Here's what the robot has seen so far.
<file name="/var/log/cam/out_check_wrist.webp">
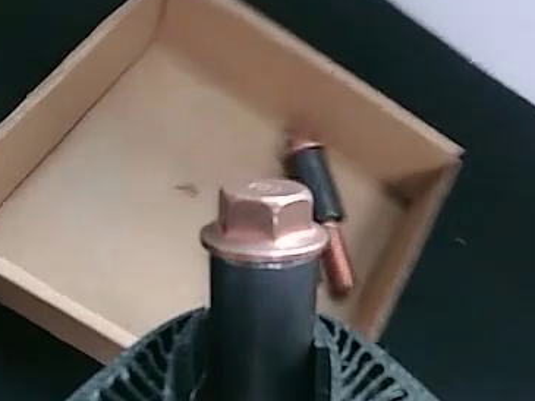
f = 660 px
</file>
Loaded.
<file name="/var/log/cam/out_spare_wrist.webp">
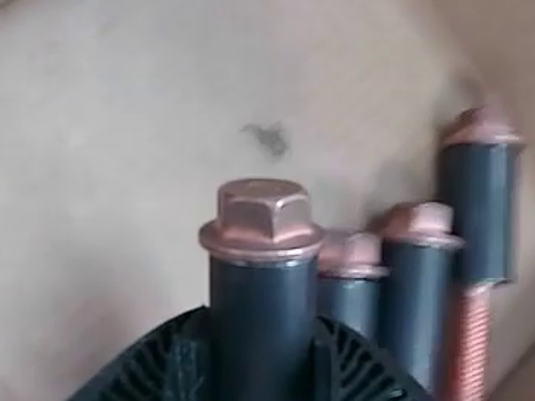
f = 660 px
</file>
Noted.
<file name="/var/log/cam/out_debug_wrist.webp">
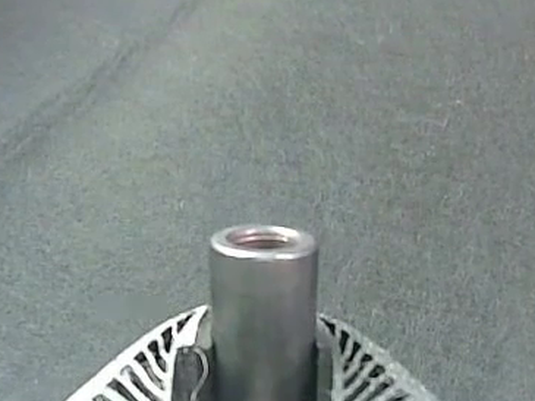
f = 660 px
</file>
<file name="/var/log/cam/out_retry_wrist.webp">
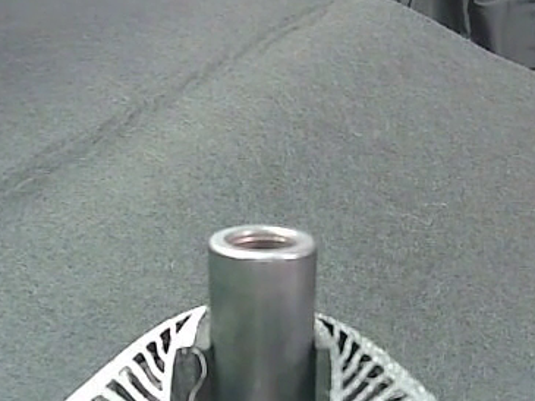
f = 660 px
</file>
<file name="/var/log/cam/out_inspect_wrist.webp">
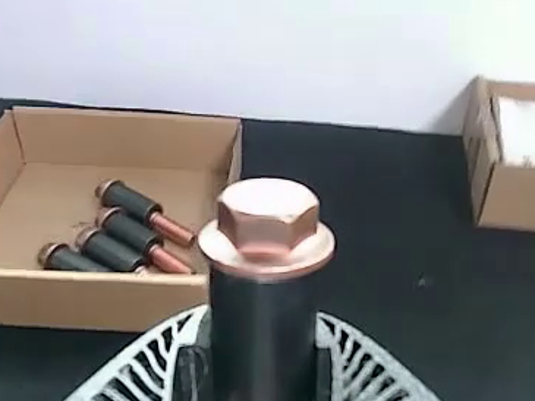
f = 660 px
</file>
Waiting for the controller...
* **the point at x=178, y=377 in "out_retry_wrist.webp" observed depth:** 4 inches
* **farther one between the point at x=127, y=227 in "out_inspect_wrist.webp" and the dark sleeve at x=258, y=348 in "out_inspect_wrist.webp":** the point at x=127, y=227 in "out_inspect_wrist.webp"
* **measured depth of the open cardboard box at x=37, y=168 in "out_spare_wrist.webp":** 6 inches
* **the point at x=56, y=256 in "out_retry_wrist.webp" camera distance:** 11 inches
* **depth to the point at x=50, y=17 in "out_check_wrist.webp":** 13 inches
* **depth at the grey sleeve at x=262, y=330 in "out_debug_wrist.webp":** 5 inches
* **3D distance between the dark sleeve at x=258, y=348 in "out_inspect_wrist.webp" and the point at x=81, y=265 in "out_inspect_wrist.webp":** 12 inches
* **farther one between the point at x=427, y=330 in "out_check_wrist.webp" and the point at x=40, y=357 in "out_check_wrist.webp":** the point at x=427, y=330 in "out_check_wrist.webp"
